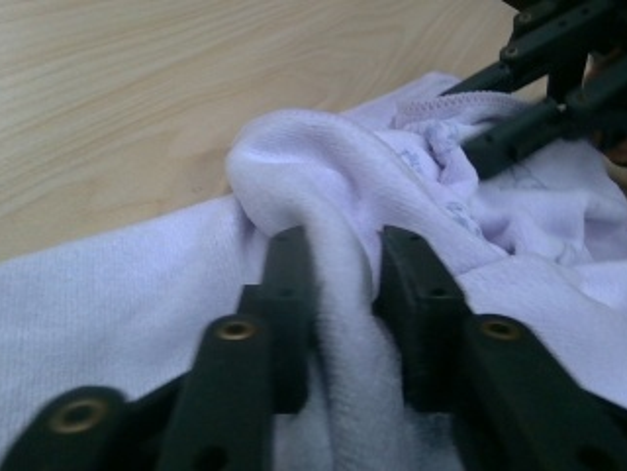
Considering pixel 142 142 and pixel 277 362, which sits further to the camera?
pixel 142 142

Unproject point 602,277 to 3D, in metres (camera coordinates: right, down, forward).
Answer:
(0.102, 0.015, 0.151)

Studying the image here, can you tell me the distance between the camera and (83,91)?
170 millimetres

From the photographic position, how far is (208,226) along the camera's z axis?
13.6 cm

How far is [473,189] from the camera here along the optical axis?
0.168 m

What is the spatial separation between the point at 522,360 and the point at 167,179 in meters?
0.135

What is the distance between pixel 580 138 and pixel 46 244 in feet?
0.691

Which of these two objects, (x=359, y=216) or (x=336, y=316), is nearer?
(x=336, y=316)

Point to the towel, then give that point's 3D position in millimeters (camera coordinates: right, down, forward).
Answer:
(320, 185), at (2, -15, 131)

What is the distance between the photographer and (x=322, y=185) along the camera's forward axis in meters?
0.131

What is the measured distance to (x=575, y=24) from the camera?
7.02 inches

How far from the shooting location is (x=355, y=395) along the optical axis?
0.083 meters

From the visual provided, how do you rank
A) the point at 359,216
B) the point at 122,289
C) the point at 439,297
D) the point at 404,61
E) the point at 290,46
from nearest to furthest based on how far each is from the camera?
1. the point at 439,297
2. the point at 122,289
3. the point at 359,216
4. the point at 290,46
5. the point at 404,61

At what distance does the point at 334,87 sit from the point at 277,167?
0.401 feet

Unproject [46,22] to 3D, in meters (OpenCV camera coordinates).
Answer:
(-0.120, -0.095, 0.186)

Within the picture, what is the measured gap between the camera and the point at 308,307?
84 millimetres

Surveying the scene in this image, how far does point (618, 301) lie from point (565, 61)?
10.8cm

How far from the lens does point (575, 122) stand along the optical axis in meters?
0.166
